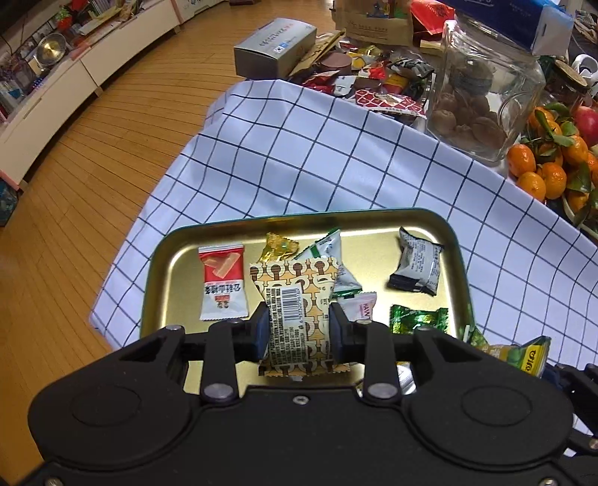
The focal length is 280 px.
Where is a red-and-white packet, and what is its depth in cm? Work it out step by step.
Location: (222, 284)
Edge pixels: (203, 284), (244, 282)
Span in pixels = √((244 - 203)² + (284 - 282)²) = 41 px
Actual span ≈ 4.2 cm
Depth = focal length × actual span / span in pixels = 280 × 4.2 / 41 = 28.7 cm
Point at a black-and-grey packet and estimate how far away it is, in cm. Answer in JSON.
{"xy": [417, 267], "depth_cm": 23.9}
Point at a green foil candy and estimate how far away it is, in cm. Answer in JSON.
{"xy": [419, 318], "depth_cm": 23.3}
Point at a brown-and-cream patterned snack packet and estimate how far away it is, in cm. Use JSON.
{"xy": [295, 295], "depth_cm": 15.0}
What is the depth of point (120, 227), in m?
0.720
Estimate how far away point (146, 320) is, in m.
0.241
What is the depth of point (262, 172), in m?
0.304
